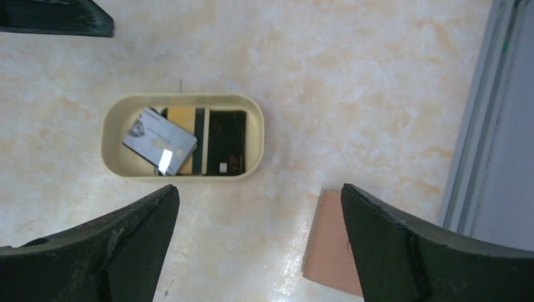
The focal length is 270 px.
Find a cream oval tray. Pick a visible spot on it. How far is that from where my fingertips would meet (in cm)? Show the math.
Where the fingertips would meet: at (259, 190), depth ~ 14.9 cm
Cream oval tray: at (124, 163), depth ~ 34.7 cm
Ahead = object depth - fingertip depth = 34.7 - 14.9 = 19.8 cm
Right of the fingertips ~ -17.9 cm
Down from the fingertips ~ -0.6 cm
Distance = sqrt(ahead**2 + right**2 + down**2) = sqrt(19.8**2 + (-17.9)**2 + (-0.6)**2) = 26.7 cm
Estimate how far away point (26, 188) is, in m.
0.342
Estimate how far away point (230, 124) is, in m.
0.352
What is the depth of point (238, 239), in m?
0.333
